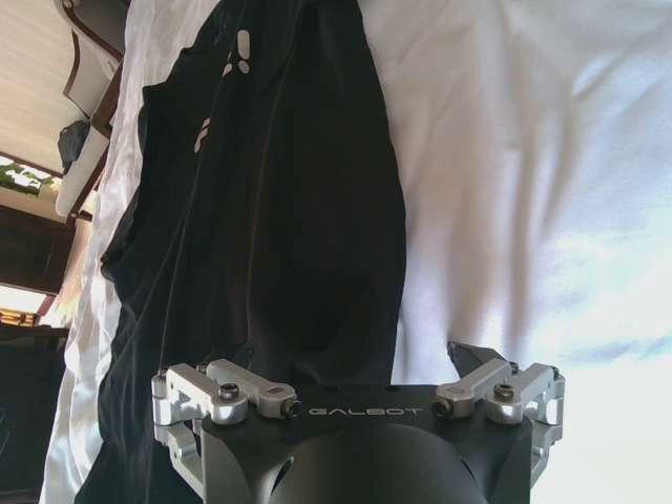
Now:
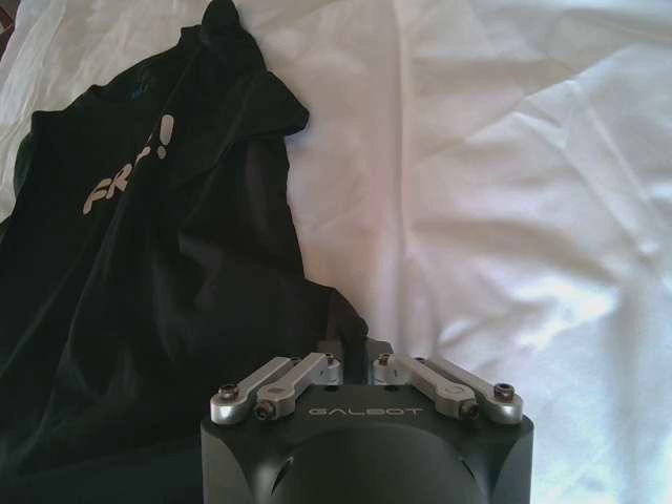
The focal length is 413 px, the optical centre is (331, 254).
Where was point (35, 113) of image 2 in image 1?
[144, 89]
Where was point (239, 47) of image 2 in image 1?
out of view
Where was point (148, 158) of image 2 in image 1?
[231, 74]
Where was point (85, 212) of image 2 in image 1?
[196, 151]
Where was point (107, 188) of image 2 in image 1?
[208, 125]
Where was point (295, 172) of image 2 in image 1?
[369, 17]
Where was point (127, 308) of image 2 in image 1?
[240, 206]
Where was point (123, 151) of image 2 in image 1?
[216, 90]
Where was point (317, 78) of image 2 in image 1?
out of view
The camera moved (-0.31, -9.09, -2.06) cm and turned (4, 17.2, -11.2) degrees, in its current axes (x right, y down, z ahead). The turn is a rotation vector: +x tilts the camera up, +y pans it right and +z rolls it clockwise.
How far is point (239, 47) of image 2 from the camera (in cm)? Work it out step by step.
Same point in image 1: out of view, so can't triangulate
Depth ~ 47.1 cm
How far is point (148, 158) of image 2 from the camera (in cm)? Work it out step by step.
Same point in image 1: (231, 74)
Lens distortion: small
With the camera's turn undone = (231, 74) rotated by (-4, -17.2, 11.2) degrees = (131, 59)
Shift in y = 59 - 158 = -99 px
Pixels from centre = 59 - 254 = -195 px
Depth = (focal length * move down - pixels from centre * move ahead) / shift = (413 * (-9.09) - (-195) * (-2.06)) / (-99) = (-3754.17 - 401.7) / (-99) = -4155.87 / (-99) = 42.0 cm
